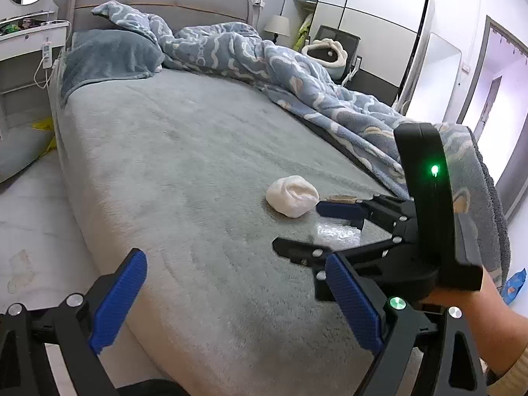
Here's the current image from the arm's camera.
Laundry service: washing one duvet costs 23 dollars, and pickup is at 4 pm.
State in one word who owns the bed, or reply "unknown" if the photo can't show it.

Unknown

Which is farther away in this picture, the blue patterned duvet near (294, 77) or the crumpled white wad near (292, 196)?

I'd go with the blue patterned duvet.

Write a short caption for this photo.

Robotic grippers over a grey bed

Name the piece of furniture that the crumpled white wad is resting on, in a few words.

The grey bed

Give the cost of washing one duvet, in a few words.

23 dollars

